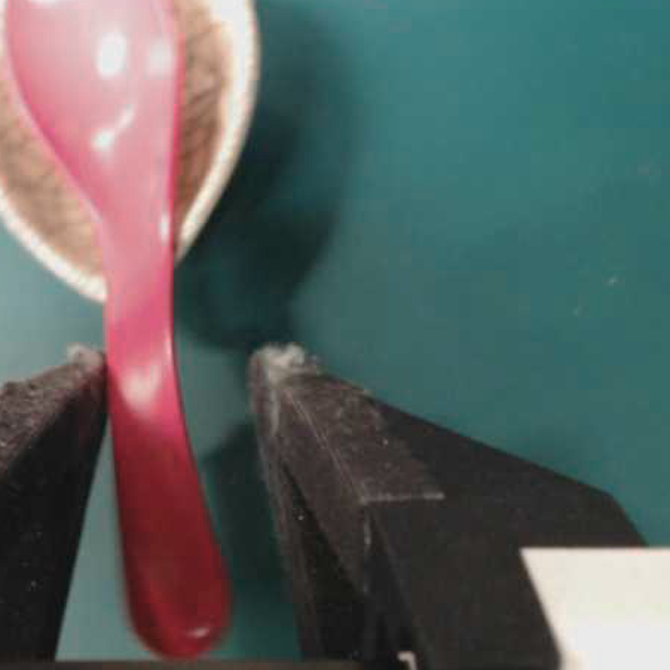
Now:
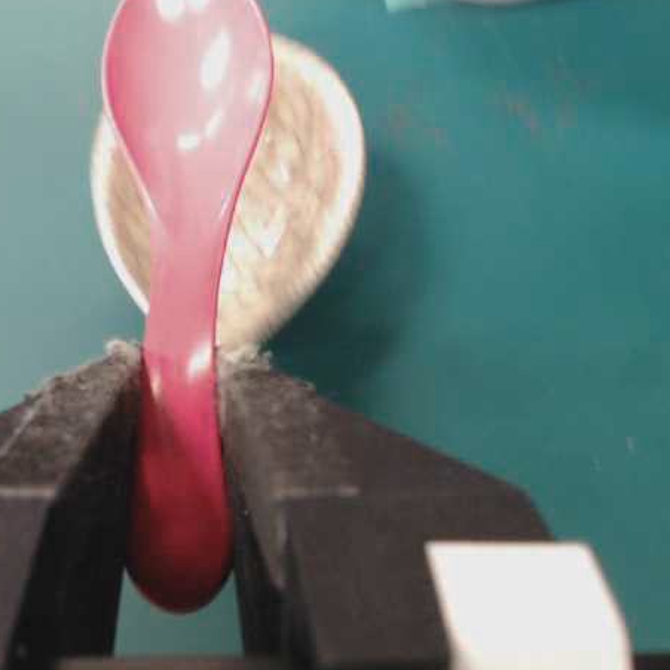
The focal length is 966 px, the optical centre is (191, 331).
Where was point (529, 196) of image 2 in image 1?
[460, 14]
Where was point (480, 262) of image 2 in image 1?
[415, 108]
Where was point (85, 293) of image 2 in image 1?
out of view
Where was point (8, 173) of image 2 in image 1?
out of view
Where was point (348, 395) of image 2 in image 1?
[290, 301]
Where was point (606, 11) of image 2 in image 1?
out of view
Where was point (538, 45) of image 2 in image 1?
out of view
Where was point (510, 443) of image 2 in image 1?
[476, 319]
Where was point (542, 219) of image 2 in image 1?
[479, 38]
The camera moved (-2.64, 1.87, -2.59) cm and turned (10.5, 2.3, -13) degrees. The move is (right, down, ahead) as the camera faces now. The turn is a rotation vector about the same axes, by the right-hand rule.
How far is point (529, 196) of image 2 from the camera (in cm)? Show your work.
Same point in image 1: (460, 14)
Lens distortion: small
Without the rotation = (460, 14) rotated by (-10.5, -2.3, 13) degrees = (452, 262)
Disparity in x = 452 - 529 = -77 px
Pixels from centre = 452 - 191 = 261 px
Depth = (focal length × move right - pixels from centre × move ahead) / disparity = (966 × (-2.64) - 261 × (-2.59)) / (-77) = (-2550.24 - (-675.99)) / (-77) = -1874.25 / (-77) = 24.3 cm
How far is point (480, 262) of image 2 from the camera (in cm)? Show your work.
Same point in image 1: (415, 108)
Lens distortion: small
Without the rotation = (415, 108) rotated by (-10.5, -2.3, 13) degrees = (394, 338)
Disparity in x = 394 - 480 = -86 px
Pixels from centre = 394 - 191 = 203 px
Depth = (focal length × move right - pixels from centre × move ahead) / disparity = (966 × (-2.64) - 203 × (-2.59)) / (-86) = (-2550.24 - (-525.77)) / (-86) = -2024.47 / (-86) = 23.5 cm
